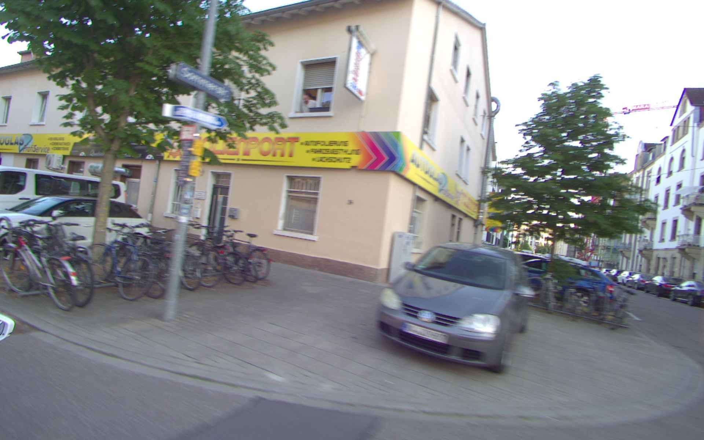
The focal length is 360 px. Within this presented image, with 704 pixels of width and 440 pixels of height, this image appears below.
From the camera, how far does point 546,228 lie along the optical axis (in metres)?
13.2

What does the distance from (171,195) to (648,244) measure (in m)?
50.7

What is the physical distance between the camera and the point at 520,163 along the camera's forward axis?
11.2 meters

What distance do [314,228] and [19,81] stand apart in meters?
22.0

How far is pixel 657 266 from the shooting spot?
39.6m

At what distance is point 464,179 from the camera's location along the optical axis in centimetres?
1788

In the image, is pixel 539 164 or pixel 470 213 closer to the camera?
pixel 539 164

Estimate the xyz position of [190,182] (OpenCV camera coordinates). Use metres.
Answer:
(-2.23, -0.63, 4.94)

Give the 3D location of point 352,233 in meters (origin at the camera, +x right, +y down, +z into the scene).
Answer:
(-0.04, 0.09, 10.16)

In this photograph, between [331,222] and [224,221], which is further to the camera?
[224,221]

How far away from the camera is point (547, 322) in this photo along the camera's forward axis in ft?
27.5

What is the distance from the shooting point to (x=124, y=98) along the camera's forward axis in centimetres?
664

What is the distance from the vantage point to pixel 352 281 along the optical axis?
973 cm

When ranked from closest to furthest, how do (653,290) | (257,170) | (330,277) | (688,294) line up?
(330,277), (257,170), (688,294), (653,290)

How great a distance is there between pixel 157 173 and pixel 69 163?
22.3 ft

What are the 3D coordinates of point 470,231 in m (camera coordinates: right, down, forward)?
(6.89, 0.08, 21.23)

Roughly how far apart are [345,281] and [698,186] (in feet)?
127

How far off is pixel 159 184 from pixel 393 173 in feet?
32.1

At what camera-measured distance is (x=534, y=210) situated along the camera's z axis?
1241 cm

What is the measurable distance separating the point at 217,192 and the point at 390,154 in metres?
6.88

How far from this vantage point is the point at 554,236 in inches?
470

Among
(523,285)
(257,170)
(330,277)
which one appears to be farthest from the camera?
(257,170)

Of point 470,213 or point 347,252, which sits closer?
point 347,252
